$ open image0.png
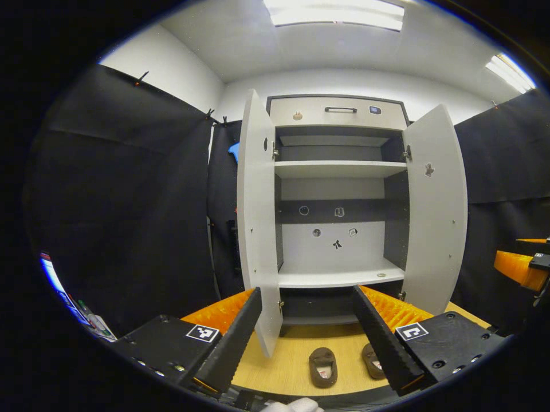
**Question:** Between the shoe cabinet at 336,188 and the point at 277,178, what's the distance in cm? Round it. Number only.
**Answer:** 30

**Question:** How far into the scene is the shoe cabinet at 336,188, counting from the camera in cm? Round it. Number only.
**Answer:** 84

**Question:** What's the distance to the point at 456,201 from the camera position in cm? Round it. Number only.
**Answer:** 26

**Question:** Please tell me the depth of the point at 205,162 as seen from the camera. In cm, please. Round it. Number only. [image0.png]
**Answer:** 116

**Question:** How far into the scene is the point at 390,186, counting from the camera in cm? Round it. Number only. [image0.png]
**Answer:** 70

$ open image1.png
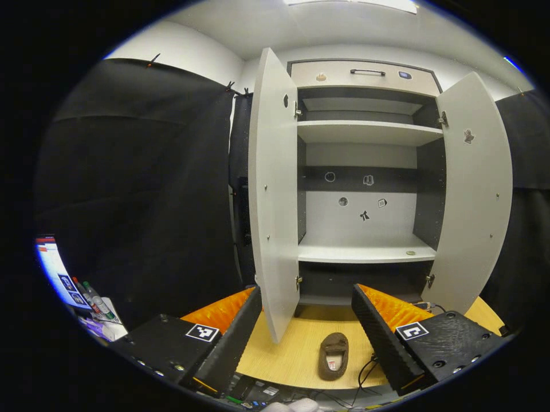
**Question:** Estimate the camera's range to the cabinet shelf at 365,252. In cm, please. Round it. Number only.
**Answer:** 53

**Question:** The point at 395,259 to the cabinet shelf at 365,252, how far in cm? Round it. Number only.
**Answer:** 11

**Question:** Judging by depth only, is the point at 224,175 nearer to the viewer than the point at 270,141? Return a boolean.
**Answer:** false

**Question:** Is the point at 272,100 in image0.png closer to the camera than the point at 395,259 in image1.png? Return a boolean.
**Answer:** false

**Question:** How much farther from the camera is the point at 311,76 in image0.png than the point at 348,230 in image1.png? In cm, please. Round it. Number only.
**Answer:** 69

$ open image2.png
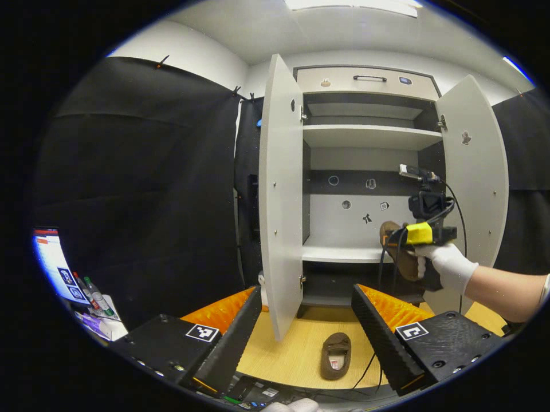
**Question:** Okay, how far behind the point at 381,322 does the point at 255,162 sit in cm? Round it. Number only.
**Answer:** 113

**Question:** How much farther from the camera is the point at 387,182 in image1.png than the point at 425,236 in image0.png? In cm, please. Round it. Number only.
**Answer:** 29

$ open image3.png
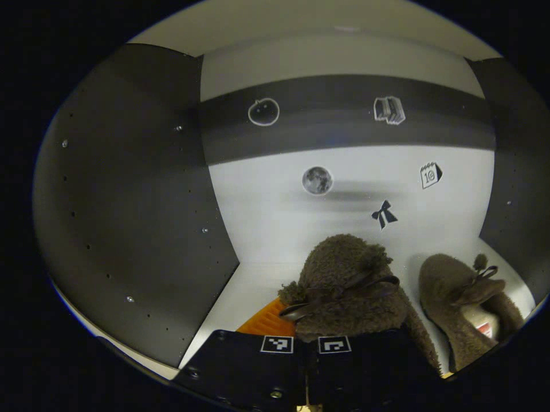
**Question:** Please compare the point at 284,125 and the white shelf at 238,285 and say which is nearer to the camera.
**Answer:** point at 284,125

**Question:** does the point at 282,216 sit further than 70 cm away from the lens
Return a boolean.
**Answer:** false

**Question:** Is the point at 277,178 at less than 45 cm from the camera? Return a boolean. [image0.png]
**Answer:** false

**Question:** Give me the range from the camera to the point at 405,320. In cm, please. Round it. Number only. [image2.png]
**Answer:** 7

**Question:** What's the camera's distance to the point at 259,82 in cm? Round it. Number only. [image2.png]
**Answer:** 125

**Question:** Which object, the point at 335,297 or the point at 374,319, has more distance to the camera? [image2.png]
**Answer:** point at 335,297

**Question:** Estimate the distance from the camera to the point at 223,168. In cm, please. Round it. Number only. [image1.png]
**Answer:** 112

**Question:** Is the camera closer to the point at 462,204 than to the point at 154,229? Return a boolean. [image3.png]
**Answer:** false

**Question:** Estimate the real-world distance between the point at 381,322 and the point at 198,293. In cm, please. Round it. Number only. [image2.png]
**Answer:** 113

